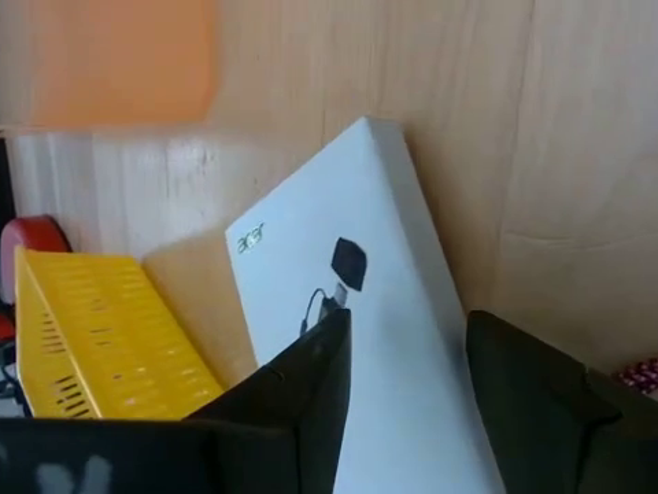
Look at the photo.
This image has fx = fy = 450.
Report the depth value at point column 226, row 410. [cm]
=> 6.0
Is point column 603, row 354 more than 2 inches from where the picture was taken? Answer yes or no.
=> yes
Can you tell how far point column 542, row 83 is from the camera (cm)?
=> 10.0
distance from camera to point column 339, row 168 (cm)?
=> 12.0
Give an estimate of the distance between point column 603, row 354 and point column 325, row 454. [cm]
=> 6.9
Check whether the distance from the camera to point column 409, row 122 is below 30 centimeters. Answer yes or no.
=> yes
